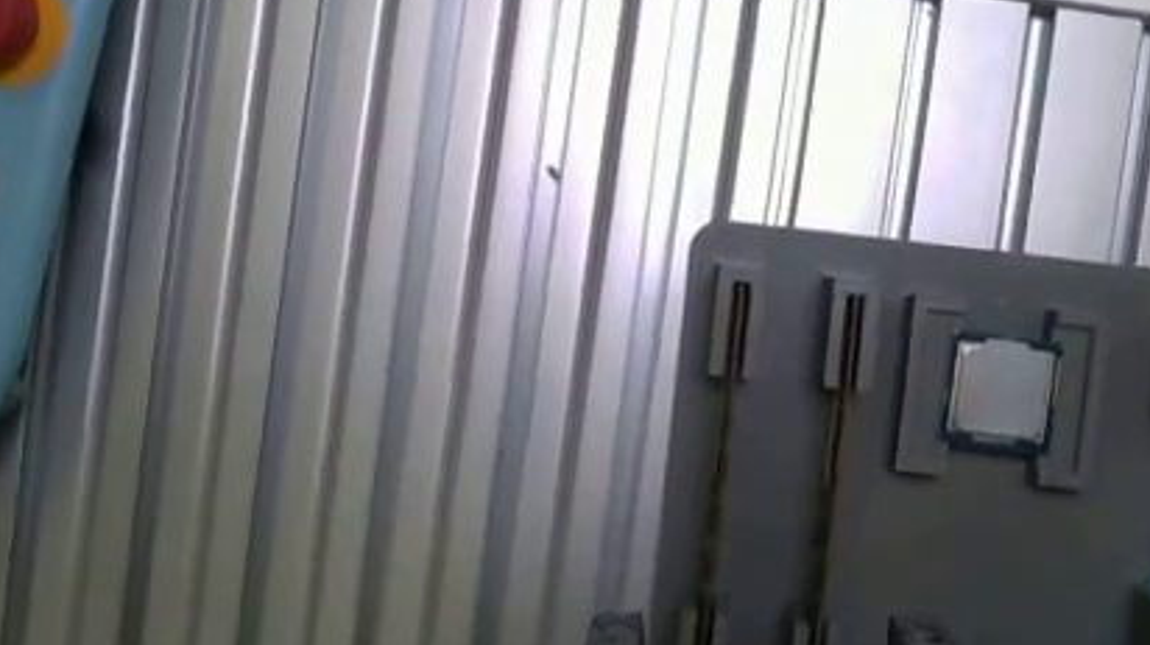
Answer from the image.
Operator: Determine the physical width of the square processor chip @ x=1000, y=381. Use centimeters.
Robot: Around 3.4 cm.
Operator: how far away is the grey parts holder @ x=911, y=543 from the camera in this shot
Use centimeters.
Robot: Around 36.5 cm.
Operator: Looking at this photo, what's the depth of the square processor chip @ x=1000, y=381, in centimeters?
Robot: Around 35.3 cm.
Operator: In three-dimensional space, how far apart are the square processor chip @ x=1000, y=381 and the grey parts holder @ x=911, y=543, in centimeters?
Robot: Around 6.2 cm.
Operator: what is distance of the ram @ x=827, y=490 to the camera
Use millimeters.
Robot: Around 362 mm.
